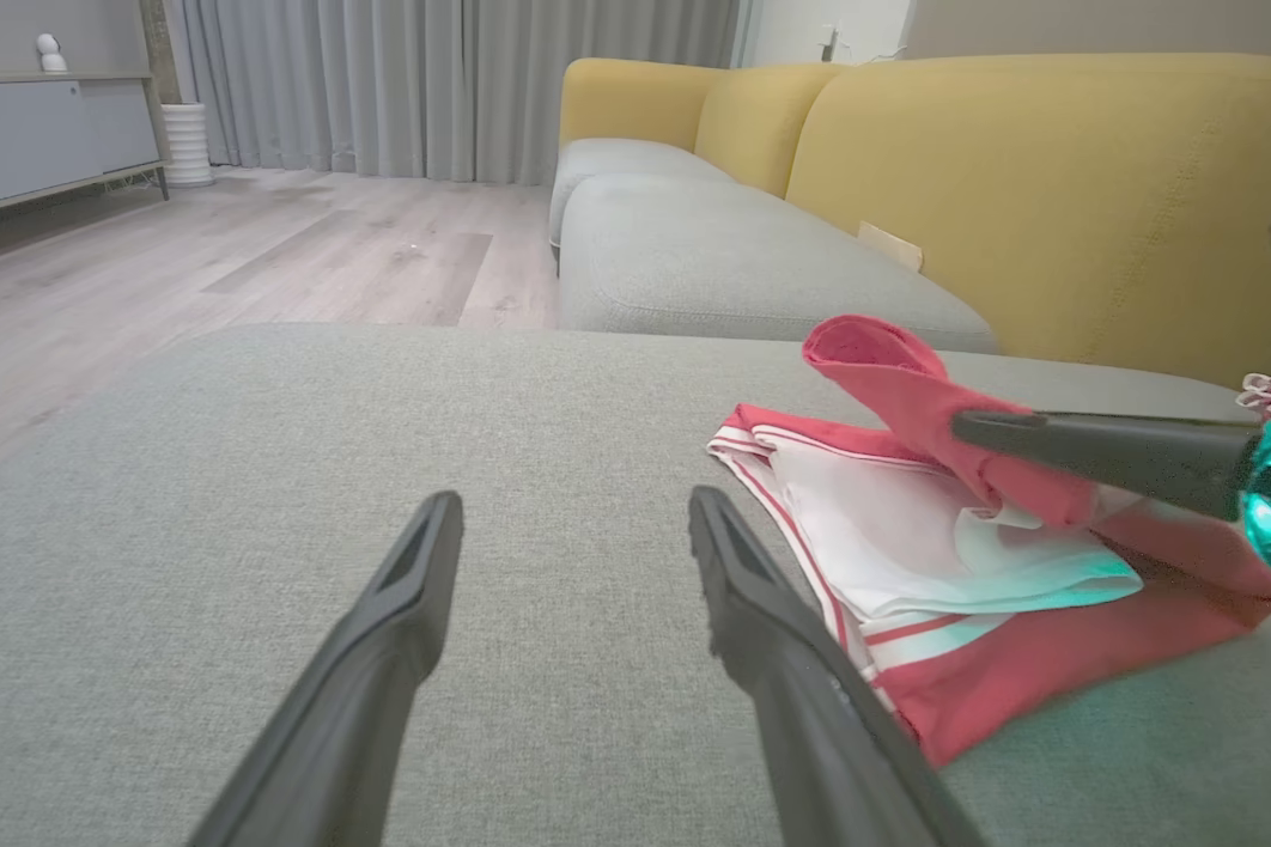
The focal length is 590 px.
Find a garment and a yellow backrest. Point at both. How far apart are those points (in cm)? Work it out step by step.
Garment: at (962, 668), depth ≈ 21.2 cm
Yellow backrest: at (1084, 177), depth ≈ 68.2 cm
Difference across the image ≈ 63.8 cm
Depth difference = 68.2 - 21.2 = 47.0 cm
Straight-line distance = √(difference across the image² + depth difference²) = √(63.8² + 47.0²) = 79.2 cm
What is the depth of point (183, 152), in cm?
272.5
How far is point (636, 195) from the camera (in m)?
1.214
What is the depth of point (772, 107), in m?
1.676
